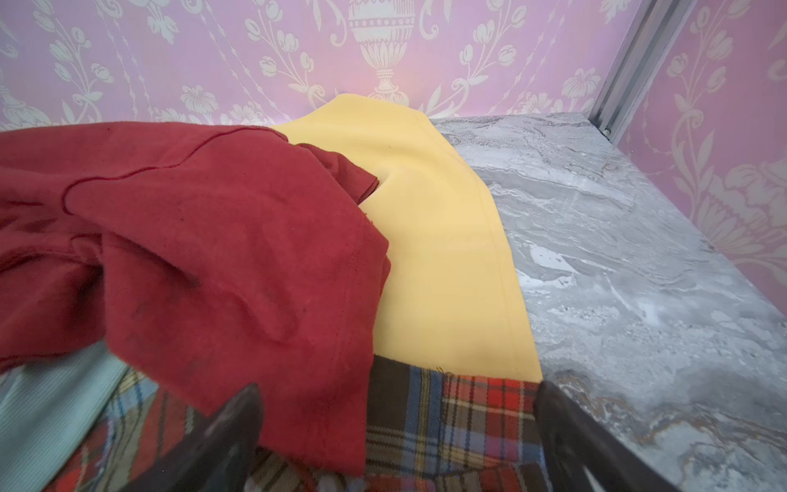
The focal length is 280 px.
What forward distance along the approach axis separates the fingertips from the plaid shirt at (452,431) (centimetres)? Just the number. 2.3
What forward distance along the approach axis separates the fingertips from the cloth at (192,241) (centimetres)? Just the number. 5.2
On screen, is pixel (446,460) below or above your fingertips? below
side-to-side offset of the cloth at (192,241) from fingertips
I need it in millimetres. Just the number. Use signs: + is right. -92
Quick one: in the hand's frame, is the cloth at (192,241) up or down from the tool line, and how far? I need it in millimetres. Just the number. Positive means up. 30
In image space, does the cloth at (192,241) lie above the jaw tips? yes
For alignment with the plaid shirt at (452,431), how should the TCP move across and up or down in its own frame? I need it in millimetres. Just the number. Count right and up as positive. 31, -58
